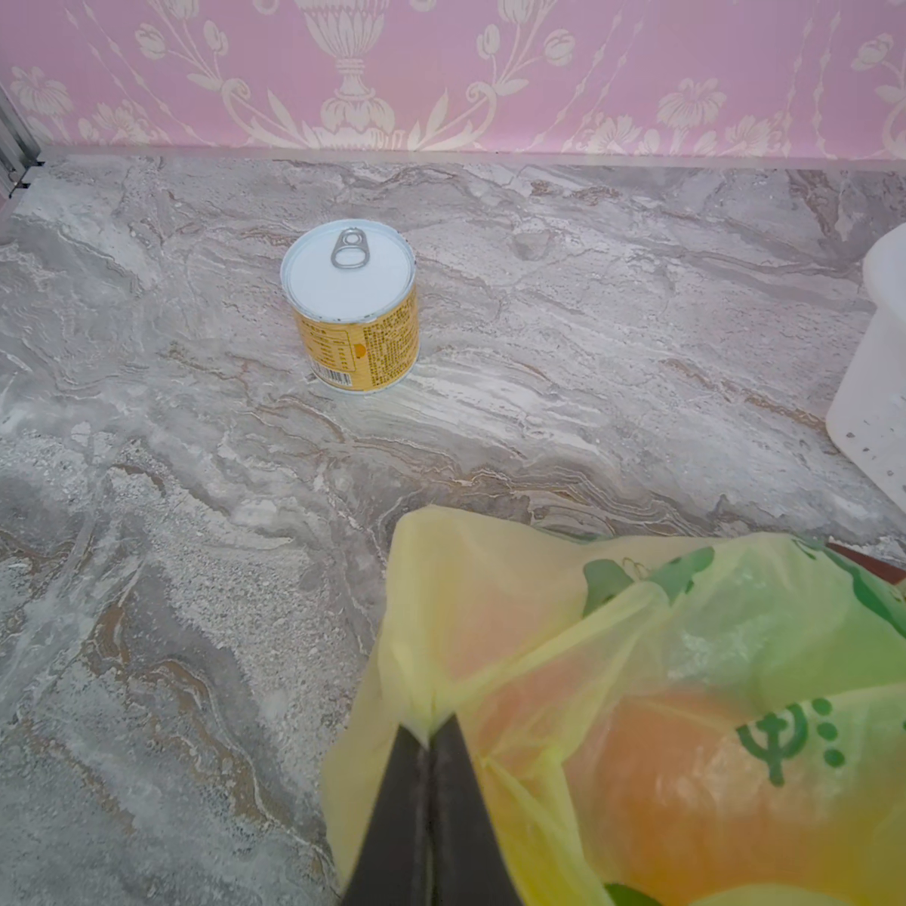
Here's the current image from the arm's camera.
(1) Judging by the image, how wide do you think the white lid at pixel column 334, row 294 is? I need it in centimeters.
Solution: 7.4 cm
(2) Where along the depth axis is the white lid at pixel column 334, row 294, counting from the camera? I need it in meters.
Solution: 0.275 m
